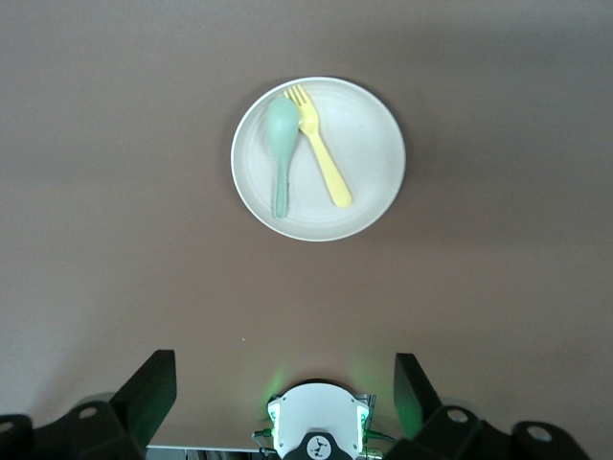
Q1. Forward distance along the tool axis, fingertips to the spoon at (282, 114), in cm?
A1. 24.9 centimeters

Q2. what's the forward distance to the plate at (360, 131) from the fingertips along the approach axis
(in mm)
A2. 276 millimeters

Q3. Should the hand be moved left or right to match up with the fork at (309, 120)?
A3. Right

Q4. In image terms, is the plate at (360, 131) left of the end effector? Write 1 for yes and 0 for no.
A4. 0

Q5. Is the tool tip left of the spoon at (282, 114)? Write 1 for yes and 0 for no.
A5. 0

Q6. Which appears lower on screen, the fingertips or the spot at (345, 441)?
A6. The spot at (345, 441)

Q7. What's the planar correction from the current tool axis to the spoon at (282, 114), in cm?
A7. Left 2.0 centimeters / up 16.9 centimeters

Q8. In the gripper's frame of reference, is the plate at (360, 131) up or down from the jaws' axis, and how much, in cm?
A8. Up 15.6 centimeters

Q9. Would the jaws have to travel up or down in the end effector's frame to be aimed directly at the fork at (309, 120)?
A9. Up

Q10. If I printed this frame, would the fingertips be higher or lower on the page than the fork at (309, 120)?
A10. Lower

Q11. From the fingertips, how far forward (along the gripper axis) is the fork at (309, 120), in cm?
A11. 26.4 centimeters

